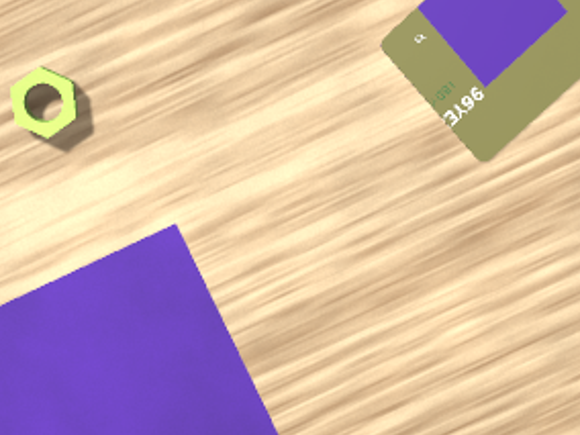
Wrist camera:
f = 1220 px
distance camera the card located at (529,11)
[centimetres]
Somewhere near 40.5 cm.
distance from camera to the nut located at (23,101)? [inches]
About 15.2 in from the camera.
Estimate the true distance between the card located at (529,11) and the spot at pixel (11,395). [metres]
~0.215 m
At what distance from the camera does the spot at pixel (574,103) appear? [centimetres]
Around 41.2 cm.
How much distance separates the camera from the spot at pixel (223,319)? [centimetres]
It's 41.2 cm away.
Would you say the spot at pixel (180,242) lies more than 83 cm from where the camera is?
Nope.
